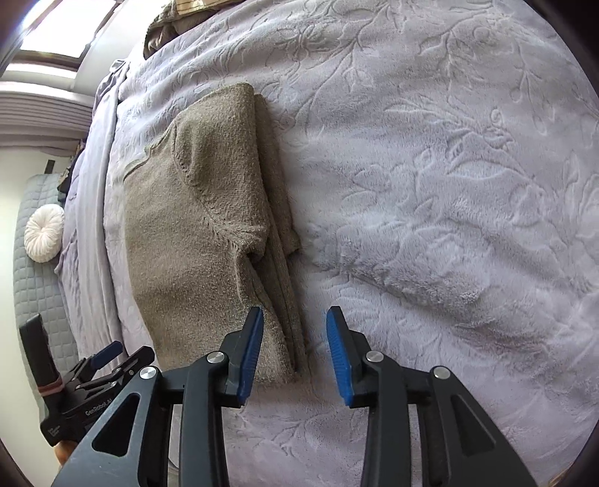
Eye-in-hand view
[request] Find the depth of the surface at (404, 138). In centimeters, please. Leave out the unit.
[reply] 11.8
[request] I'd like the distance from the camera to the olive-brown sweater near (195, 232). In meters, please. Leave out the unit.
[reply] 0.177
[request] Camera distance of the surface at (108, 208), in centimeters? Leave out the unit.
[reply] 40.8
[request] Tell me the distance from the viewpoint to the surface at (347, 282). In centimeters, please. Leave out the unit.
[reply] 14.4
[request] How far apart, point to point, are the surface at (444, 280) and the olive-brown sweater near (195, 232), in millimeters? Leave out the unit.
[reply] 179
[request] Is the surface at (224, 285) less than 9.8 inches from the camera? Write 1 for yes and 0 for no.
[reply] 1
